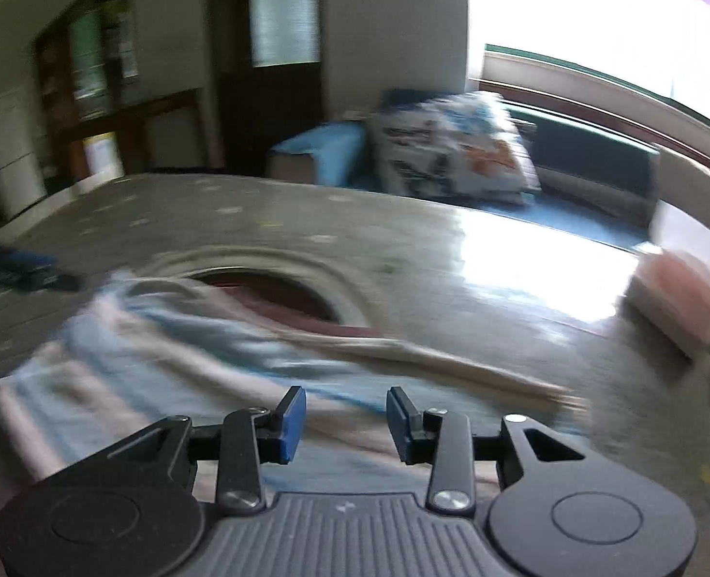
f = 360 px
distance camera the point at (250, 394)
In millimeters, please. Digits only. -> 215
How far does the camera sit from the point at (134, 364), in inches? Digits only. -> 9.2
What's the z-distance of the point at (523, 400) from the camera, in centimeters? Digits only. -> 19.2
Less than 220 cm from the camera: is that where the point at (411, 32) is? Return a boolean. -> True
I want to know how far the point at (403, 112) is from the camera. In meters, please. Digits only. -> 1.401
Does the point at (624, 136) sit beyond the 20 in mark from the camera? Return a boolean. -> True
